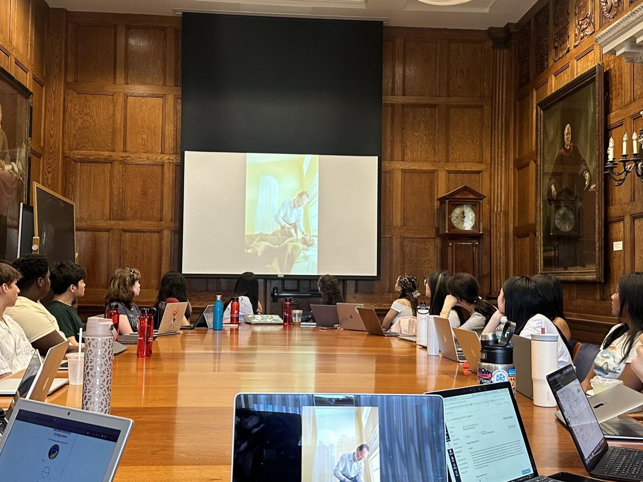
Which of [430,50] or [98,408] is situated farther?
[430,50]

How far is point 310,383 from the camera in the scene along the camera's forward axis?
2596mm

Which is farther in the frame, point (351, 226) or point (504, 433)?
point (351, 226)

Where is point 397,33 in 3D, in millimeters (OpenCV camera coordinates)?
(905, -2481, 8500)

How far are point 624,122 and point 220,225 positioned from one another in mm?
4397

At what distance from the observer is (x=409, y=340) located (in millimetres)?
4590

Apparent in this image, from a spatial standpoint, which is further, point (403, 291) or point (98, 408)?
point (403, 291)

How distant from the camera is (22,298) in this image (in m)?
4.18

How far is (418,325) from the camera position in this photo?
13.1 ft

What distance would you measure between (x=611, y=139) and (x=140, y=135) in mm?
5085

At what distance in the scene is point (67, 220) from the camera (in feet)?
24.7

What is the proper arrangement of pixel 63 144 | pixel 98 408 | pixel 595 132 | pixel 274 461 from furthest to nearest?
pixel 63 144 → pixel 595 132 → pixel 98 408 → pixel 274 461

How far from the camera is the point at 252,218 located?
8.19 metres

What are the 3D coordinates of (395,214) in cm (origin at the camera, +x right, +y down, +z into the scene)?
(88, -31, 843)

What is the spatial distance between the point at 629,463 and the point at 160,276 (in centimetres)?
715

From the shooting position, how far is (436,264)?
27.6ft

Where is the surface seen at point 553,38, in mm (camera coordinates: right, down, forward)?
(2390, -2080, 7328)

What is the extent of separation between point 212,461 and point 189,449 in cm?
11

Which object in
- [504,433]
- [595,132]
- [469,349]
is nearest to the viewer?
[504,433]

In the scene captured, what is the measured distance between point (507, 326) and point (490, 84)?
569cm

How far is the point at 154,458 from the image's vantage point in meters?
1.53

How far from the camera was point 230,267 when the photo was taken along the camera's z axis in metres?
8.16

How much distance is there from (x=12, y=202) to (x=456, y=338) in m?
5.03
